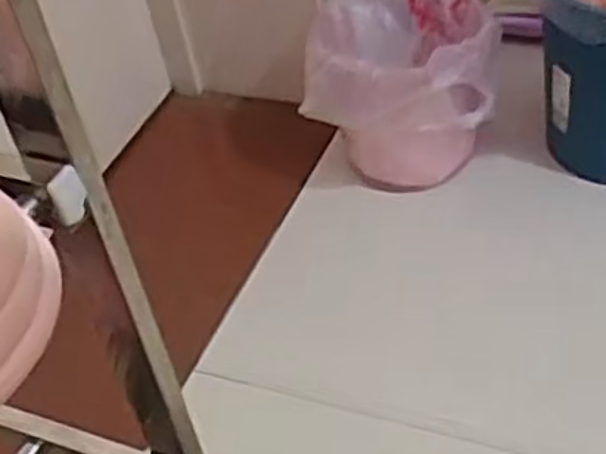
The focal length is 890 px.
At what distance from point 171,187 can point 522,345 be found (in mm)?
522

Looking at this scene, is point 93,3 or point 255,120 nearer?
point 255,120

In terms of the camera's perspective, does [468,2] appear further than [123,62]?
No

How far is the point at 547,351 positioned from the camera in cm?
97.6

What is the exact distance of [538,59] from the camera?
4.231 ft

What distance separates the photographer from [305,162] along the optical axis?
1244mm

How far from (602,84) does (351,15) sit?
0.318m

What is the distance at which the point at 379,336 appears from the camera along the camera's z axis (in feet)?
3.340

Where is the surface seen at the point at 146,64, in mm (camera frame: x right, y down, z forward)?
(-277, -293, 1612)

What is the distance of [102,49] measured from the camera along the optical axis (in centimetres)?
160.3

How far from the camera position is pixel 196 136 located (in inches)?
48.30

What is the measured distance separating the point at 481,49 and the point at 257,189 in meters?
0.417

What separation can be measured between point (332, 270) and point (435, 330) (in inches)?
5.49

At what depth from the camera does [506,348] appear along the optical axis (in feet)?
3.271

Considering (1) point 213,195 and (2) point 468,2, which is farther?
(1) point 213,195

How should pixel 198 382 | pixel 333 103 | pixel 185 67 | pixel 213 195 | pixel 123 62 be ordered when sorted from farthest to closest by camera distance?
pixel 123 62 → pixel 185 67 → pixel 213 195 → pixel 333 103 → pixel 198 382

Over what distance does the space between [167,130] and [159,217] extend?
119 mm

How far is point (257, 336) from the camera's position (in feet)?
3.223

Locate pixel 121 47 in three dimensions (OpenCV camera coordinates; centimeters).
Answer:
(-31.8, -31.8, 159.5)

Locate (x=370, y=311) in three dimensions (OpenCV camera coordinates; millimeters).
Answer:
(80, 98, 1036)

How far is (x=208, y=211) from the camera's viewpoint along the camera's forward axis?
1.239 meters

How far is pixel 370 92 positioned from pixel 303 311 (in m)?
0.260

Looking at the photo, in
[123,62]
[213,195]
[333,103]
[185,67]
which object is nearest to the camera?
[333,103]
